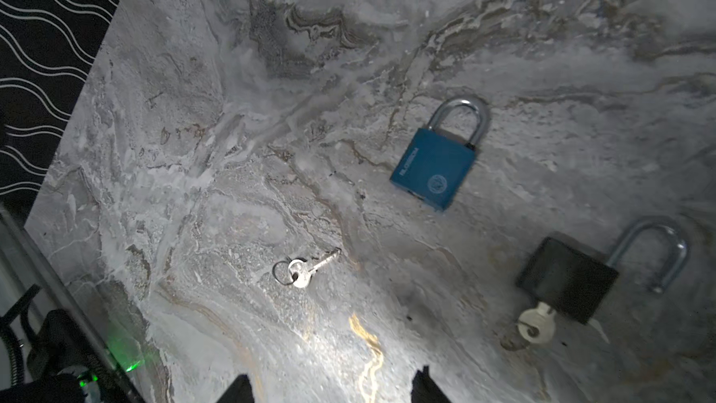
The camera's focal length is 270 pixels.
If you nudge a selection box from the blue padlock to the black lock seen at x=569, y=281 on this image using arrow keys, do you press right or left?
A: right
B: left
A
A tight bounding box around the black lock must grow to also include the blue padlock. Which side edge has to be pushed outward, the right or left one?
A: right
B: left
B
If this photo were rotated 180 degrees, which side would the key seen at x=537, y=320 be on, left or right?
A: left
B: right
A
